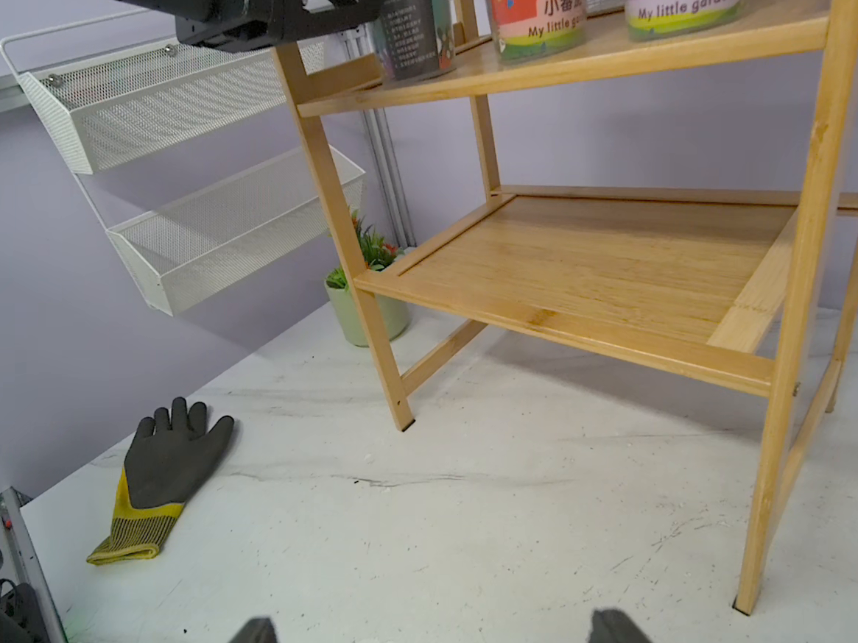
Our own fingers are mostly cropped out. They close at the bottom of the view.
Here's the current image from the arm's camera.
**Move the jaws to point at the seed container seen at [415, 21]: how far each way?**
left 0.5in, up 5.0in

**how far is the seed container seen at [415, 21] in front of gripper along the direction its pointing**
12.4in

